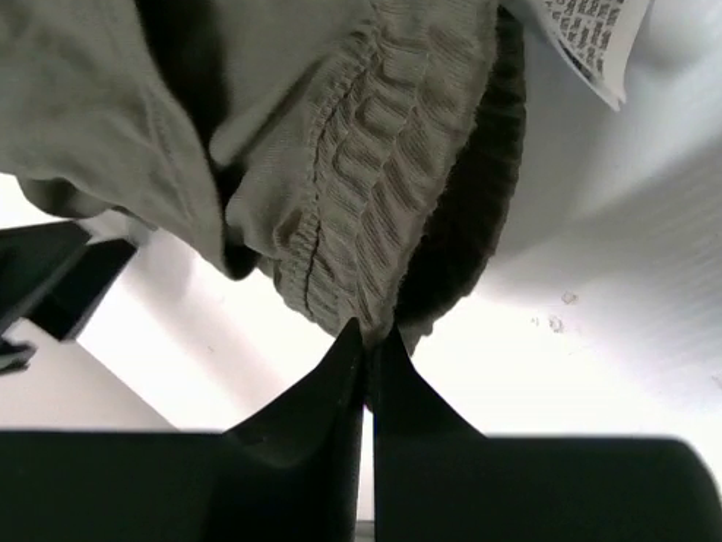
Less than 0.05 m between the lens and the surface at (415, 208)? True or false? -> False
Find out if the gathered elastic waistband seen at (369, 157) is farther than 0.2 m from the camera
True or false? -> False
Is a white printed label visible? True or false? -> True
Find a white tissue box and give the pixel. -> I can't answer that: there isn't a white tissue box in the photo.
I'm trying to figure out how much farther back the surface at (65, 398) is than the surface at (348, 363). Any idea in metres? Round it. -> 0.74 m
